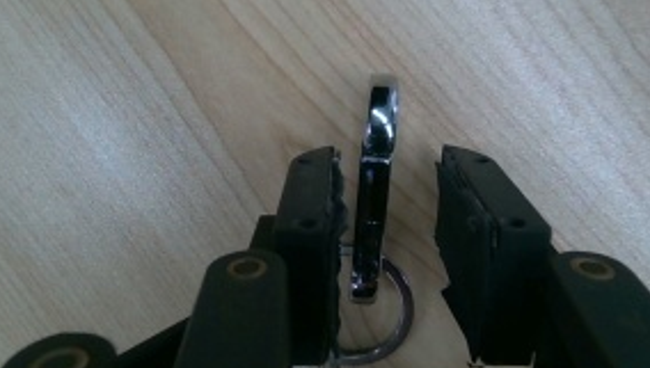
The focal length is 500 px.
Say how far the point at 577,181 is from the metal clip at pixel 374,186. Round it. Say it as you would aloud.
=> Five centimetres.
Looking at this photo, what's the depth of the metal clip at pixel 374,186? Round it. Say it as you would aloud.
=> Ten centimetres.
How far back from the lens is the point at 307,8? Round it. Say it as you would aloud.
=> Eleven centimetres.
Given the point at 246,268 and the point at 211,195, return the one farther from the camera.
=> The point at 211,195.
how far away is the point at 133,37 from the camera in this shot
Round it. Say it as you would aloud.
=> Twelve centimetres.
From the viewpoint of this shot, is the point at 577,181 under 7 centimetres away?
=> No.
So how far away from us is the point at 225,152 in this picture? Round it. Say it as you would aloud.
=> Twelve centimetres.
